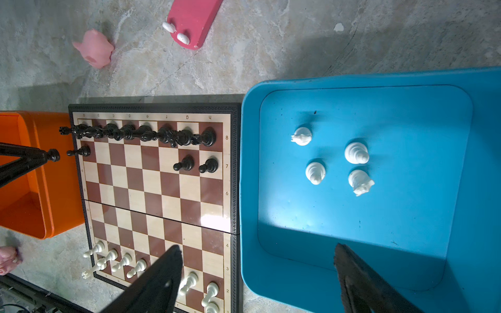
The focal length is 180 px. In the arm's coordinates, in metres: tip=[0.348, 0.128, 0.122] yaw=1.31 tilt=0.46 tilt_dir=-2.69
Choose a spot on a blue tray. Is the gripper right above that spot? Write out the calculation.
Blue tray: pixel (423, 119)
Where the gripper would land: (285, 189)
Gap right in the image ≈ 0.118 m
Gap up in the image ≈ 0.072 m
Image right, in the arm's axes = (cos(yaw), sin(yaw)) = (cos(1.31), sin(1.31)) = (0.258, 0.966)
Image up, in the arm's axes = (-sin(yaw), cos(yaw)) = (-0.966, 0.258)
Move = gap right × image right + gap up × image up = 0.118 × (0.258, 0.966) + 0.072 × (-0.966, 0.258) = (-0.039, 0.133) m
New position = tip + move = (0.348, 0.128) + (-0.039, 0.133) = (0.309, 0.261) m
Distance to move = √((-0.039)² + 0.133²) = 0.139 m
Lined up (within 0.02 m)? 0.139 ≥ 0.02, so no
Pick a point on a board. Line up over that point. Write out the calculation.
Board: pixel (152, 208)
Where the gripper would land: (285, 189)
Gap right in the image ≈ -0.186 m
Gap up in the image ≈ -0.039 m
Image right, in the arm's axes = (cos(yaw), sin(yaw)) = (cos(1.31), sin(1.31)) = (0.258, 0.966)
Image up, in the arm's axes = (-sin(yaw), cos(yaw)) = (-0.966, 0.258)
Move = gap right × image right + gap up × image up = -0.186 × (0.258, 0.966) + (-0.039) × (-0.966, 0.258) = (-0.010, -0.190) m
New position = tip + move = (0.348, 0.128) + (-0.010, -0.190) = (0.338, -0.062) m
Distance to move = √((-0.010)² + (-0.190)²) = 0.190 m
Lined up to begin with (within 0.02 m)? 0.190 ≥ 0.02, so no
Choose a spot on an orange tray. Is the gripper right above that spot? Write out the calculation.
Orange tray: pixel (51, 210)
Where the gripper would land: (285, 189)
Gap right in the image ≈ -0.343 m
Gap up in the image ≈ -0.048 m
Image right, in the arm's axes = (cos(yaw), sin(yaw)) = (cos(1.31), sin(1.31)) = (0.258, 0.966)
Image up, in the arm's axes = (-sin(yaw), cos(yaw)) = (-0.966, 0.258)
Move = gap right × image right + gap up × image up = -0.343 × (0.258, 0.966) + (-0.048) × (-0.966, 0.258) = (-0.042, -0.344) m
New position = tip + move = (0.348, 0.128) + (-0.042, -0.344) = (0.306, -0.216) m
Distance to move = √((-0.042)² + (-0.344)²) = 0.347 m
Lined up (within 0.02 m)? 0.347 ≥ 0.02, so no
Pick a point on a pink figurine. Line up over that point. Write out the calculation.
Pink figurine: pixel (94, 48)
Where the gripper would land: (285, 189)
Gap right in the image ≈ -0.248 m
Gap up in the image ≈ 0.162 m
Image right, in the arm's axes = (cos(yaw), sin(yaw)) = (cos(1.31), sin(1.31)) = (0.258, 0.966)
Image up, in the arm's axes = (-sin(yaw), cos(yaw)) = (-0.966, 0.258)
Move = gap right × image right + gap up × image up = -0.248 × (0.258, 0.966) + 0.162 × (-0.966, 0.258) = (-0.220, -0.198) m
New position = tip + move = (0.348, 0.128) + (-0.220, -0.198) = (0.128, -0.070) m
Distance to move = √((-0.220)² + (-0.198)²) = 0.296 m
Lined up to begin with (within 0.02 m)? 0.296 ≥ 0.02, so no
